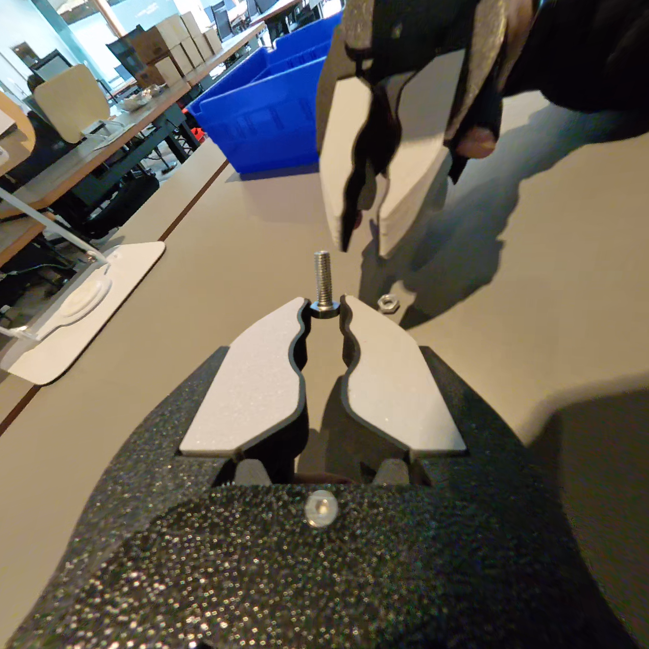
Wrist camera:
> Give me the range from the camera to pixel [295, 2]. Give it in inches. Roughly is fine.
~115 inches
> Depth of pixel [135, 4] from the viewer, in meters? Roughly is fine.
~4.61 meters
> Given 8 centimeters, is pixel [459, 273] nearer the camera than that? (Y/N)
N
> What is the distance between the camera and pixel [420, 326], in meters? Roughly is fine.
~0.18 meters
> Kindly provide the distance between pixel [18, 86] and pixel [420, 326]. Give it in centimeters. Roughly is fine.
~821 centimeters
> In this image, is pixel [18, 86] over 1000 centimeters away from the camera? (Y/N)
N
